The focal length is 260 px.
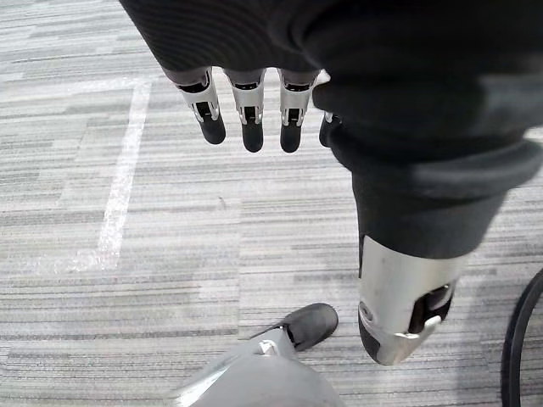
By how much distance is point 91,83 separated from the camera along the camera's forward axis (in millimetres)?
841

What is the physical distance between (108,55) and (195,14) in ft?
3.693

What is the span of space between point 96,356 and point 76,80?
0.855 meters

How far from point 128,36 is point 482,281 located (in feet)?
4.285

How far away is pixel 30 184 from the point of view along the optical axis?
0.680m

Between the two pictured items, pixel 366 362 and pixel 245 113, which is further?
pixel 366 362

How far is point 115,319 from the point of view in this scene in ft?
1.746

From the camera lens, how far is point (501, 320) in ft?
1.619

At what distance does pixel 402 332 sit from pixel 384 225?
0.172 ft

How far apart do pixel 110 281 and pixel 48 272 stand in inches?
6.03

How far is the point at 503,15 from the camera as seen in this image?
43mm

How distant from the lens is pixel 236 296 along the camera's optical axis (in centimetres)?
53.7

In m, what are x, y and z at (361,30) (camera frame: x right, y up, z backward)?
(0.017, 0.037, -0.052)

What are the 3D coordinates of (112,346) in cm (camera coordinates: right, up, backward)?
(-33.3, -27.0, -51.3)

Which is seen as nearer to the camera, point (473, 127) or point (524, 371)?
point (473, 127)

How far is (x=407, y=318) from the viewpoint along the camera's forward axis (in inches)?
3.88

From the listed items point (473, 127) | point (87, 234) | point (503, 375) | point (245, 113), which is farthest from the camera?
point (87, 234)

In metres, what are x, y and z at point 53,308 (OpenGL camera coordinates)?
(-0.482, -0.207, -0.547)

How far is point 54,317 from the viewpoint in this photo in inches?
21.22

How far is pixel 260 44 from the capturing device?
76mm

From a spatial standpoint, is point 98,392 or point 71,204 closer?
point 98,392

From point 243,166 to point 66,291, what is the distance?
0.482 metres

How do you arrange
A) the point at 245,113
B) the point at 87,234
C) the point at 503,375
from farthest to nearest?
1. the point at 87,234
2. the point at 503,375
3. the point at 245,113
